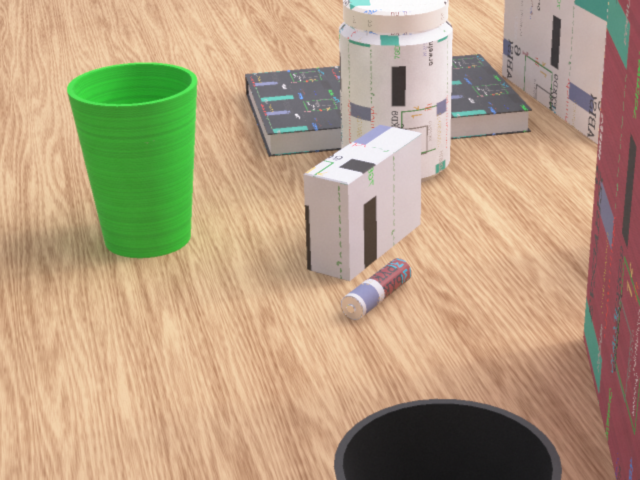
The camera sees the spot at <37, 323> at a depth of 66.9 centimeters.
The battery seen at <376, 289> lies at a distance from the cup seen at <139, 153> of about 15.2 centimeters.
The box seen at <362, 201> lies at roughly 69.1 centimeters from the camera.
From where the picture was taken, the spot at <70, 84> is about 71.3 centimeters away.
